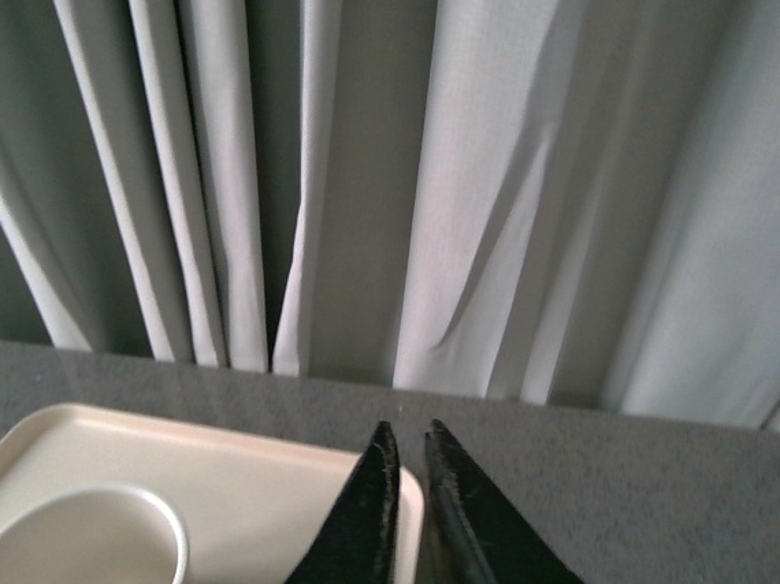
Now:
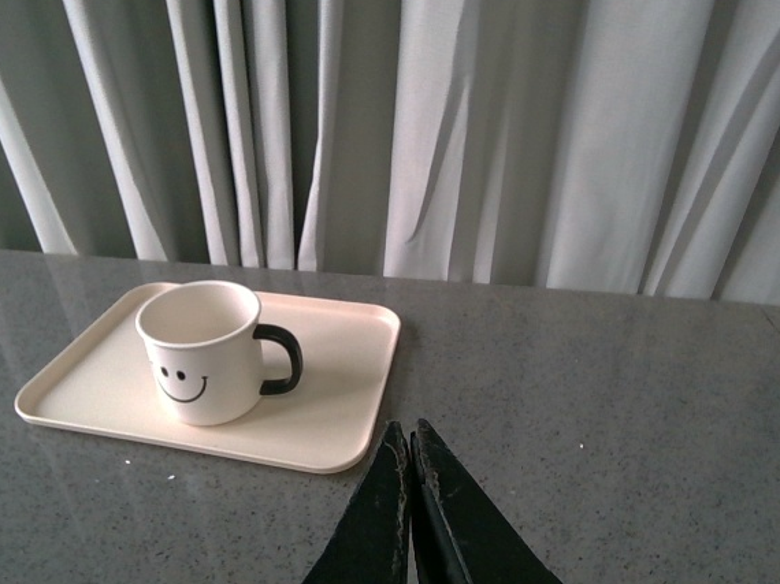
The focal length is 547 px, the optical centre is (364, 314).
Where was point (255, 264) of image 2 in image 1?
[213, 363]
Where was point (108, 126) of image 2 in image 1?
out of view
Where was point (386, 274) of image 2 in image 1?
[398, 385]
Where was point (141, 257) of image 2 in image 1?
[57, 344]
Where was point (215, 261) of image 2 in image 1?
[158, 355]
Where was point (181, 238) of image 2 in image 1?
[112, 321]
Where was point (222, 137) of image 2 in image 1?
[157, 194]
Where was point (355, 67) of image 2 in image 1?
[358, 98]
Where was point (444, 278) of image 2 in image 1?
[480, 395]
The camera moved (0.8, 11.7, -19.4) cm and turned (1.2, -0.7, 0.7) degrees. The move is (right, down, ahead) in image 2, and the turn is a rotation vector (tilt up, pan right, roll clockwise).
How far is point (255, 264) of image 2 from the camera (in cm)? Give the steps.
Match in image 1: (213, 363)
Lens distortion: small
Corrected for the turn = (213, 363) rotated by (-1.2, 0.7, -0.7) degrees = (221, 376)
Shift in y = 376 - 264 = 112 px
Pixels from centre = 376 - 314 = 62 px
Depth = (focal length * move down - pixels from centre * move ahead) / shift = (547 * 11.7 - 62 * (-19.4)) / 112 = (6399.9 - (-1202.8)) / 112 = 7602.7 / 112 = 67.9 cm
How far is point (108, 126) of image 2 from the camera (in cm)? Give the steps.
Match in image 1: out of view, so can't triangulate
Depth: about 58.8 cm
